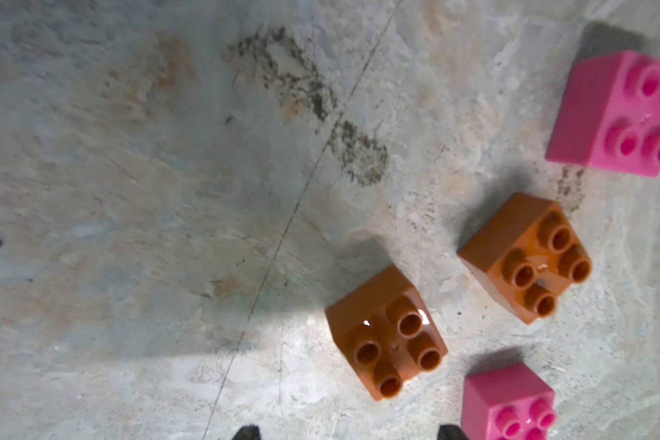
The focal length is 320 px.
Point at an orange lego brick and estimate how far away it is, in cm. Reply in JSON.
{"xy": [383, 327], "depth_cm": 11.0}
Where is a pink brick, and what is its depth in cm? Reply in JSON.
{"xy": [632, 93], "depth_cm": 9.8}
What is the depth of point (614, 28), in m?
0.112
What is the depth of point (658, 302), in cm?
16.0
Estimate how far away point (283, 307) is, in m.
0.119
